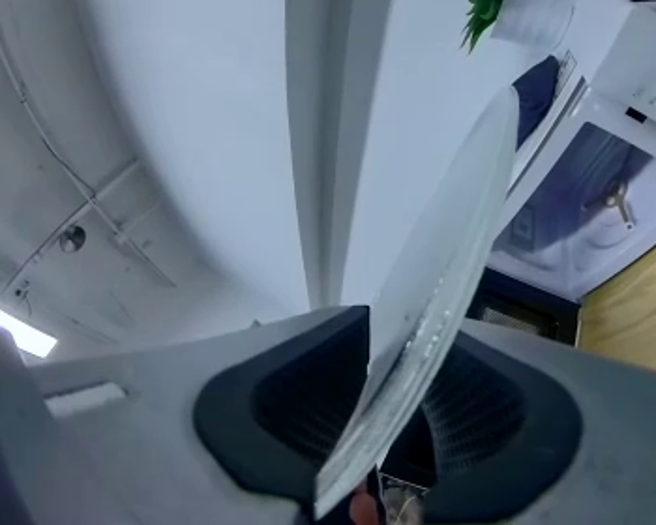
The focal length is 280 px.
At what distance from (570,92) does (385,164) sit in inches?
25.58

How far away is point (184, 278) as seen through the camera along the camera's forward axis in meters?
3.374

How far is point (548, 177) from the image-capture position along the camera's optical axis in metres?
0.485

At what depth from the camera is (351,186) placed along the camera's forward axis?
98.3 cm

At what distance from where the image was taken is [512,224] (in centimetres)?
49.0

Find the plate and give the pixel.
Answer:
[443,255]

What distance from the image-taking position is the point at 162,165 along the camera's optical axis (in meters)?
1.628

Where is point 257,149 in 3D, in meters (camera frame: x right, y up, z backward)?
(-0.231, 0.340, -0.851)

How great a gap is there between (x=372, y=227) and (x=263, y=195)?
1.441ft

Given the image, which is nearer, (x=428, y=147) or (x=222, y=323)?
(x=428, y=147)

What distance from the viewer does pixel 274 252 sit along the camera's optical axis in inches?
60.35

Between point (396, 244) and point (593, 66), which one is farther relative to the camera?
point (396, 244)

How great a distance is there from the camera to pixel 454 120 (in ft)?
1.826

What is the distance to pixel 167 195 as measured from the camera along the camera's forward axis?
2.061 meters

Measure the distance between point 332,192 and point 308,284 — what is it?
0.735 metres

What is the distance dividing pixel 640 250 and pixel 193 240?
9.688ft

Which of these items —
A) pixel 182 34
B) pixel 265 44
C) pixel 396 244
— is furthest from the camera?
pixel 396 244

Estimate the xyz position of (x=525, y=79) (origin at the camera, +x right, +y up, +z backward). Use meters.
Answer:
(0.224, 0.201, -0.225)
